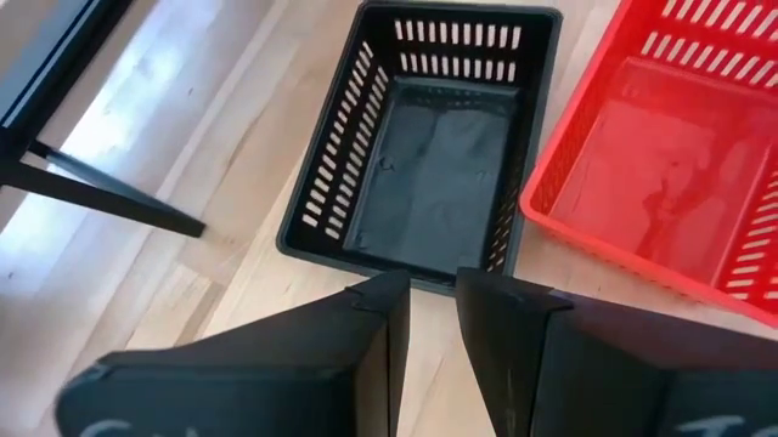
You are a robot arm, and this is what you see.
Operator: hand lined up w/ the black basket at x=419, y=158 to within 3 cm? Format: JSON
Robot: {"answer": true}
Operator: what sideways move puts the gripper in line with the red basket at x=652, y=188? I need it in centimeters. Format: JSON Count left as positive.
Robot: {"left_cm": -13.3}
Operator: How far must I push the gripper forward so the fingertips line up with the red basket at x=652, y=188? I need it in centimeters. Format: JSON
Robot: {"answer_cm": 11.3}
